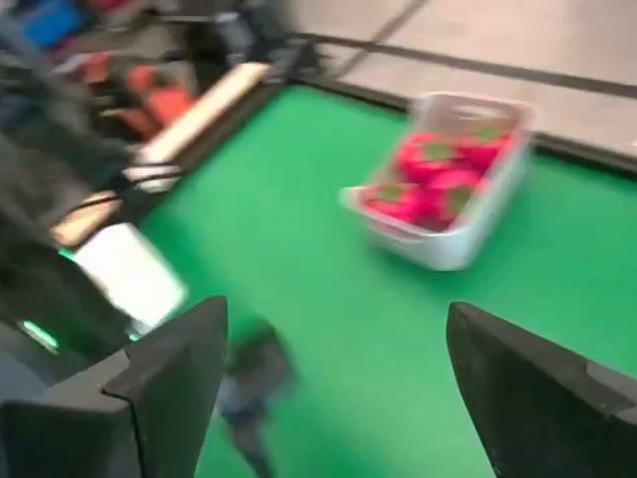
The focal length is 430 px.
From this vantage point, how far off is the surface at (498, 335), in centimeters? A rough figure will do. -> approx. 9cm
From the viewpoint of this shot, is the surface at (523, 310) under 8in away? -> no
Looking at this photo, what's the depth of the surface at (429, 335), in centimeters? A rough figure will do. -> approx. 45cm
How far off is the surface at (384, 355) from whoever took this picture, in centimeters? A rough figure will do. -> approx. 45cm
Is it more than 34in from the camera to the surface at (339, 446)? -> no
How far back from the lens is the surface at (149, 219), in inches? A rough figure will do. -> approx. 29in
